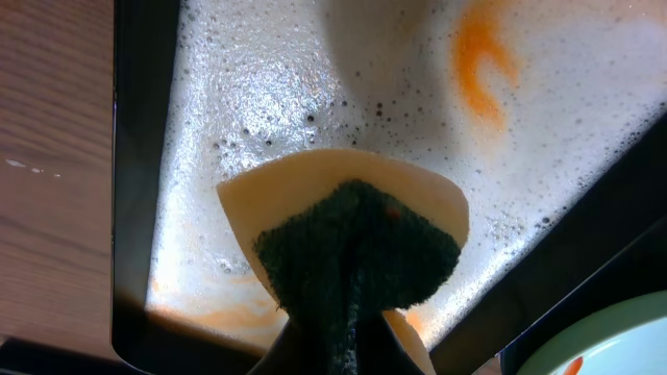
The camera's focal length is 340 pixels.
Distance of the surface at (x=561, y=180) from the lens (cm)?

Approximately 14.2 cm.

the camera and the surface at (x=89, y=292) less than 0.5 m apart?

Yes.

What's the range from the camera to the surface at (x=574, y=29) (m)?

Looks like 0.113 m.

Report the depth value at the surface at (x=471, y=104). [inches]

Close to 5.1 in.

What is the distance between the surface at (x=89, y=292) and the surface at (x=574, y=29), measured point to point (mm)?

Close to 305 mm.

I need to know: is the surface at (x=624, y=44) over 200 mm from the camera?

No.

